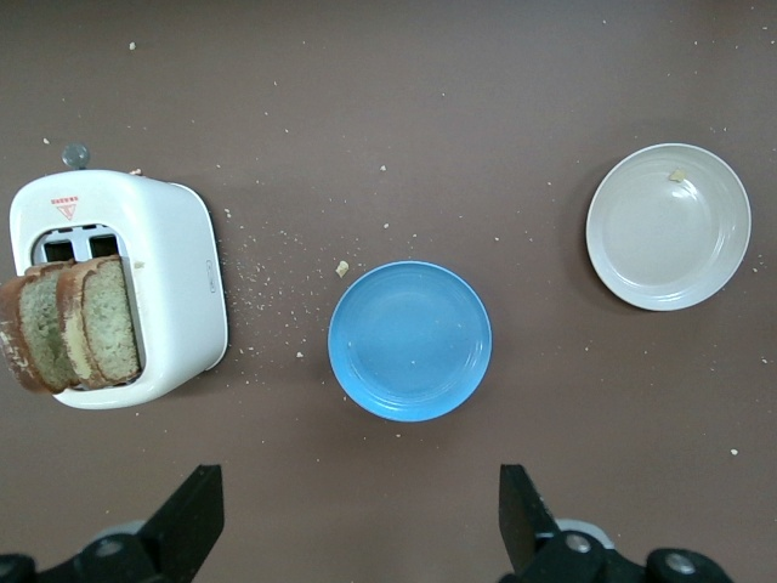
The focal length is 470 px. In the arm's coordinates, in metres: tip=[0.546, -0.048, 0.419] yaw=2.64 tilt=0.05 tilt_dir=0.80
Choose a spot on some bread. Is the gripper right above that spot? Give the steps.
Bread: at (33, 349)
Going straight down, the gripper lands at: (388, 301)
Error right in the picture ≈ -0.275 m
Error up in the picture ≈ -0.001 m
Picture right, in the arm's axes = (cos(yaw), sin(yaw)) = (cos(2.64), sin(2.64)) = (-0.877, 0.481)
Picture up, in the arm's axes = (-sin(yaw), cos(yaw)) = (-0.481, -0.877)
Move = error right × picture right + error up × picture up = -0.275 × (-0.877, 0.481) + (-0.001) × (-0.481, -0.877) = (0.242, -0.131) m
Target = tip + move = (0.546, -0.048) + (0.242, -0.131) = (0.788, -0.179) m
Distance to move = √(0.242² + (-0.131)²) = 0.275 m
Lined up (within 0.02 m)? 0.275 ≥ 0.02, so no
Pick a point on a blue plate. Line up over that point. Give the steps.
Blue plate: at (408, 328)
Going straight down, the gripper lands at: (388, 301)
Error right in the picture ≈ 0.024 m
Error up in the picture ≈ -0.035 m
Picture right, in the arm's axes = (cos(yaw), sin(yaw)) = (cos(2.64), sin(2.64)) = (-0.877, 0.481)
Picture up, in the arm's axes = (-sin(yaw), cos(yaw)) = (-0.481, -0.877)
Move = error right × picture right + error up × picture up = 0.024 × (-0.877, 0.481) + (-0.035) × (-0.481, -0.877) = (-0.004, 0.042) m
Target = tip + move = (0.546, -0.048) + (-0.004, 0.042) = (0.542, -0.006) m
Distance to move = √((-0.004)² + 0.042²) = 0.042 m
Lined up before the move (within 0.02 m)? 0.042 ≥ 0.02, so no
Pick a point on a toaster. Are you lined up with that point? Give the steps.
Toaster: at (79, 215)
Going straight down, the gripper lands at: (388, 301)
Error right in the picture ≈ -0.272 m
Error up in the picture ≈ 0.104 m
Picture right, in the arm's axes = (cos(yaw), sin(yaw)) = (cos(2.64), sin(2.64)) = (-0.877, 0.481)
Picture up, in the arm's axes = (-sin(yaw), cos(yaw)) = (-0.481, -0.877)
Move = error right × picture right + error up × picture up = -0.272 × (-0.877, 0.481) + 0.104 × (-0.481, -0.877) = (0.189, -0.222) m
Target = tip + move = (0.546, -0.048) + (0.189, -0.222) = (0.735, -0.270) m
Distance to move = √(0.189² + (-0.222)²) = 0.292 m
Lined up (within 0.02 m)? 0.292 ≥ 0.02, so no
